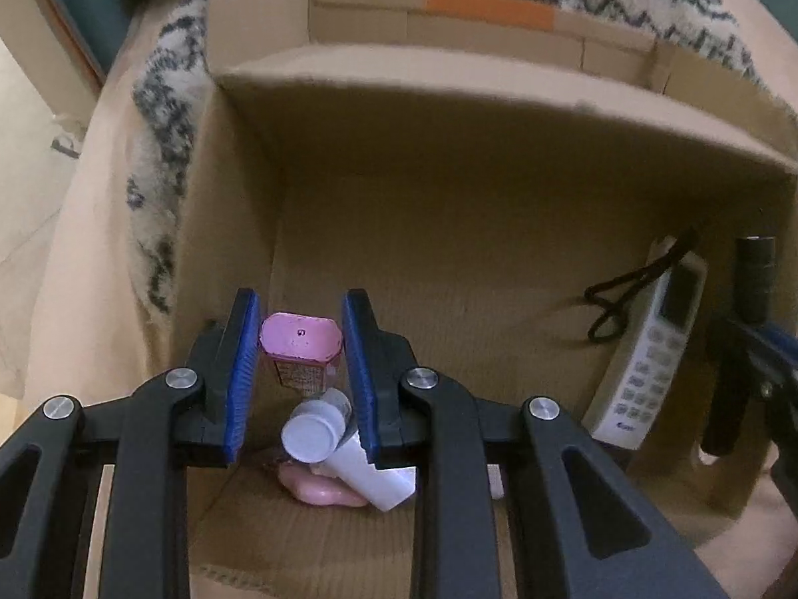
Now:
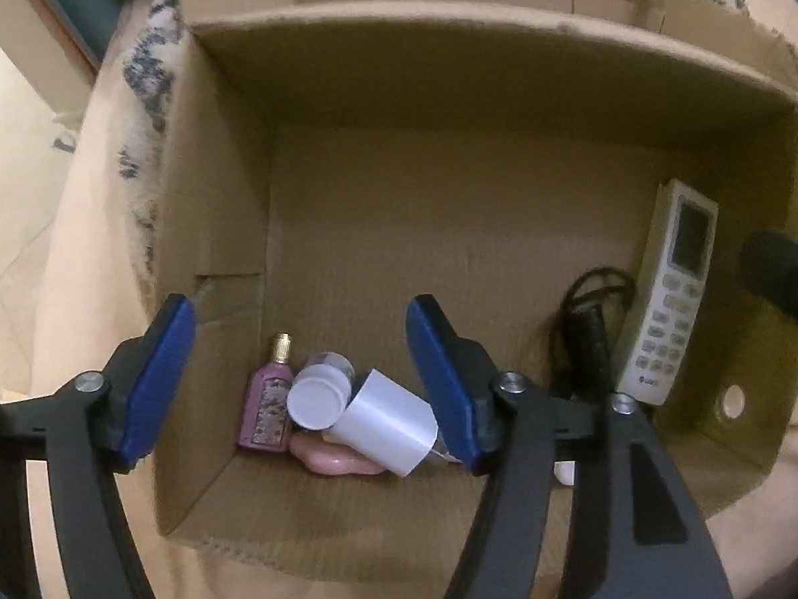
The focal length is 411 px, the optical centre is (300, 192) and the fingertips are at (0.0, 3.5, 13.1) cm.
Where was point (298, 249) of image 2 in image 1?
[300, 291]
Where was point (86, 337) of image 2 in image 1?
[84, 354]
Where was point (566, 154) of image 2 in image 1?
[565, 210]
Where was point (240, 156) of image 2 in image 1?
[252, 200]
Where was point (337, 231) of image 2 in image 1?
[339, 276]
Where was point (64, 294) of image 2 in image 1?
[62, 308]
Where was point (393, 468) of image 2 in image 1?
[376, 501]
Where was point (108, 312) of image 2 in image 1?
[107, 332]
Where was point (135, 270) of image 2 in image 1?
[136, 296]
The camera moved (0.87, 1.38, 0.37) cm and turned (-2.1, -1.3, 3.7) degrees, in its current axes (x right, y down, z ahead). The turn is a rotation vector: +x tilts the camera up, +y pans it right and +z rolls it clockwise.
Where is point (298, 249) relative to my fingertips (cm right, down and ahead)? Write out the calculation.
Same point in image 1: (300, 291)
Lens distortion: small
Without the rotation = (300, 291) rotated by (2.1, 1.3, -3.7) degrees = (315, 275)
Disparity in y = 275 - 249 = 26 px
Pixels from centre = 275 - 192 = 83 px
Depth = (focal length · move down - pixels from centre · move ahead) / disparity = (411 · 1.38 - 83 · 0.37) / 26 = (567.18 - 30.71) / 26 = 536.47 / 26 = 20.6 cm
Right of the camera = (x - centre x) · depth / focal length = (298 - 300) · 20.6 / 411 = -0.1 cm
Down from the camera = (y - centre y) · depth / focal length = (249 - 192) · 20.6 / 411 = 2.9 cm
Offset = (right, down, depth) - fingertips = (-0.1, 2.9, 20.6) - (0.0, 3.5, 13.1) = (-0.1, -0.6, 7.5) cm
Between the fingers? no
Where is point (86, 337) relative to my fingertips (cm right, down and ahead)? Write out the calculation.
Same point in image 1: (84, 354)
Lens distortion: too large to triangulate
Depth by eye ≈ 23.7 cm
Right of the camera ≈ -14.3 cm
Down from the camera ≈ 9.7 cm
Offset = (right, down, depth) - fingertips = (-14.3, 9.7, 23.7) - (0.0, 3.5, 13.1) = (-14.3, 6.2, 10.6) cm
Between the fingers? no
